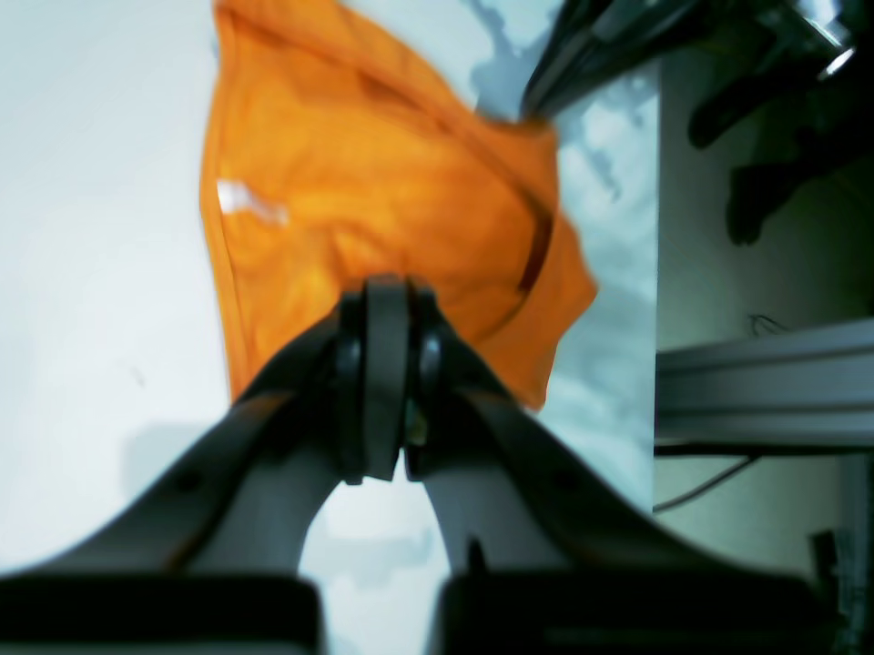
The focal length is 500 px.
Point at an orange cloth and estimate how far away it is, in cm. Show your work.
Location: (402, 187)
Endpoints: (200, 196), (559, 208)
Size in pixels = sqrt((559 - 200)^2 + (208 - 196)^2) = 359 px
Real size ≈ 19.9 cm
Distance = focal length * real size / size in pixels = 500 * 19.9 / 359 = 27.7 cm
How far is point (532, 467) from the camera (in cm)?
6.7
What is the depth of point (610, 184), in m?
0.326
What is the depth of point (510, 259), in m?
0.286
